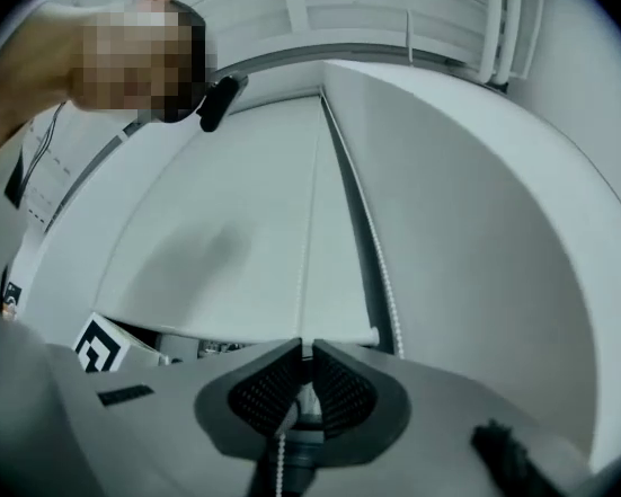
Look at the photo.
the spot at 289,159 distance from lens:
43.4 cm
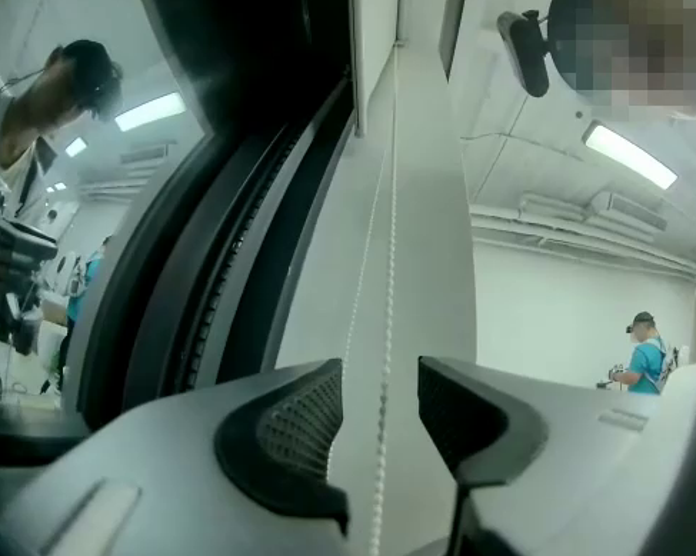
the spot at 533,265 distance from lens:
185.2 cm
